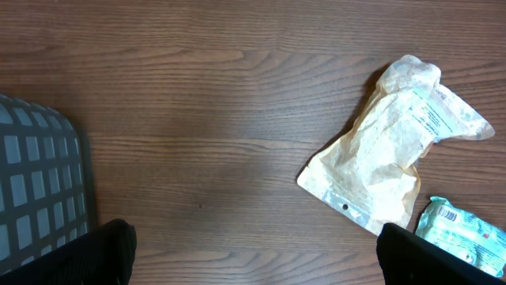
Query: Please find the distance between the beige pouch seen at (360,176) and the gripper's fingertips. I need it in cm.
Result: Roughly 27.4 cm.
